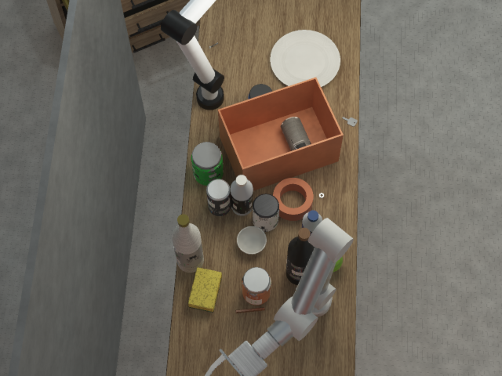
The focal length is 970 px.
Where along the depth axis is the jar at (207, 163), counting from the camera?
Answer:
2.73 metres
Tell me the distance from the camera to the bottle at (298, 255).
Answer:
2.52 metres
the depth at point (427, 300)?
Answer:
3.64 metres
Need depth of point (303, 152) from the camera.
Answer:
2.71 metres
Work out how far point (294, 183) is from the camera's viewpoint.
Answer:
2.78 metres
Check whether the distance from the camera to point (230, 126) is below 2 metres. Answer yes or no.
Answer:
no
distance the bottle at (298, 255) and point (230, 126)
Answer:
0.52 metres
